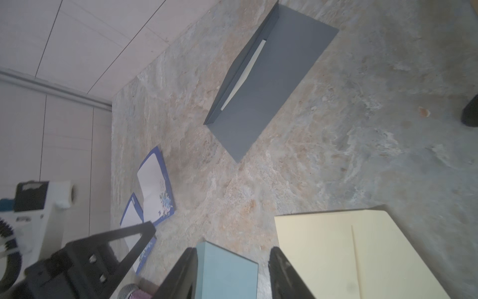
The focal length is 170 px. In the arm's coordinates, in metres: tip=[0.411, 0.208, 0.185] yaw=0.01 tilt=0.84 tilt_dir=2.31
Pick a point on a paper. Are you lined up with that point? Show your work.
Paper: at (153, 179)
Spot straight below the gripper: (305, 212)
Error right in the image ≈ -0.374 m
Error up in the image ≈ 0.043 m
Image right, in the arm's axes = (cos(yaw), sin(yaw)) = (cos(0.01), sin(0.01)) = (1.000, 0.010)
Image up, in the arm's axes = (-sin(yaw), cos(yaw)) = (-0.010, 1.000)
Move = error right × image right + error up × image up = -0.374 × (1.000, 0.010) + 0.043 × (-0.010, 1.000) = (-0.374, 0.039) m
New position = tip + move = (0.411, 0.208) + (-0.374, 0.039) = (0.037, 0.247) m
Length of the move = √((-0.374)² + 0.039²) = 0.376 m
Lined up (within 0.02 m)? 0.376 ≥ 0.02, so no
